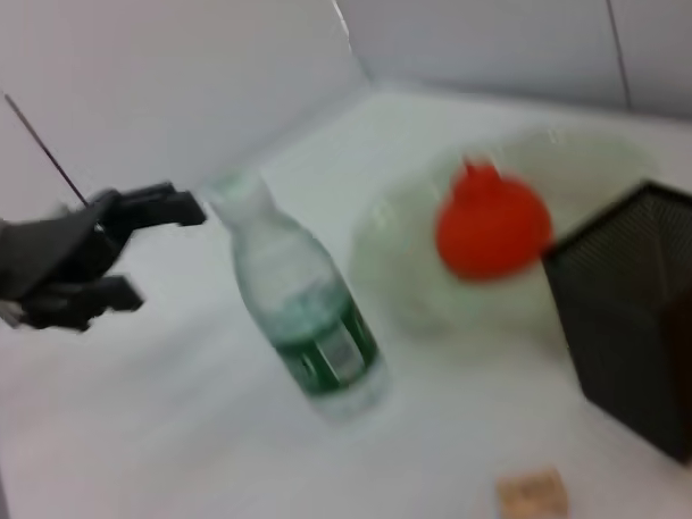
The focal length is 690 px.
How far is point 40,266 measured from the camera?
0.393 meters

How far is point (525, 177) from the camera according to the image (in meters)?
0.548

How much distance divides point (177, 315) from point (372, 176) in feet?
0.772

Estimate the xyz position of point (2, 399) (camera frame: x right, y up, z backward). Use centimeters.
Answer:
(-30.9, -12.6, -63.2)

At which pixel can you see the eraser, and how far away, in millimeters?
(533,496), 344 millimeters

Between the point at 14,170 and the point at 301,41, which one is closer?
the point at 14,170

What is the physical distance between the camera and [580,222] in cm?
50.0

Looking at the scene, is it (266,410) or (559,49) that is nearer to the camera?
(266,410)

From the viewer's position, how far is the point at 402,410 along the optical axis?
0.425 m

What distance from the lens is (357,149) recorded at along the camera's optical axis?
765 mm

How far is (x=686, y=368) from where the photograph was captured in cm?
30.8

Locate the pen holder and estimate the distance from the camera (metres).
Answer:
(645, 314), 0.288 metres

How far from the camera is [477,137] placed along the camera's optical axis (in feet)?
2.214

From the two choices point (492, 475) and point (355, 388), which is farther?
point (355, 388)

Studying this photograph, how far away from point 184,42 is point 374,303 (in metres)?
0.469

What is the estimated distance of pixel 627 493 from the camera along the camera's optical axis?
1.074 ft

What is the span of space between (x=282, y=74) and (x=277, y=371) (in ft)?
1.693

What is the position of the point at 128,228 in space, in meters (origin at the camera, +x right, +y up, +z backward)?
(-0.137, 0.019, -0.439)

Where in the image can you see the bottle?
[305, 314]

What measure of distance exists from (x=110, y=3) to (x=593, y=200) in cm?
56.5
